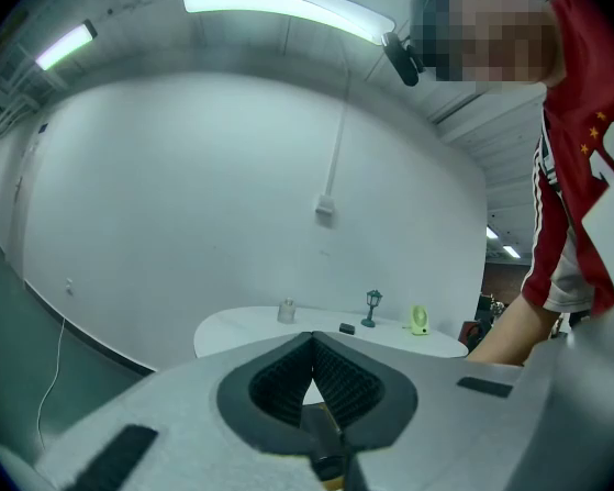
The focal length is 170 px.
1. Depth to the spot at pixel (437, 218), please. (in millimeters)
Estimated at 1149 mm.
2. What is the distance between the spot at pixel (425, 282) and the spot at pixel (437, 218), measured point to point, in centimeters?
It comes to 54.6 cm.
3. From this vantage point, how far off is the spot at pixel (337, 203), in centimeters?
I'd estimate 96.1 cm.
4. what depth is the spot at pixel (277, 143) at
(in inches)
Depth: 35.4 in.
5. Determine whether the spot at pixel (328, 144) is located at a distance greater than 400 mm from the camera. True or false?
true
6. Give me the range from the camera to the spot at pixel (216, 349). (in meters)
I'd say 0.352 m.
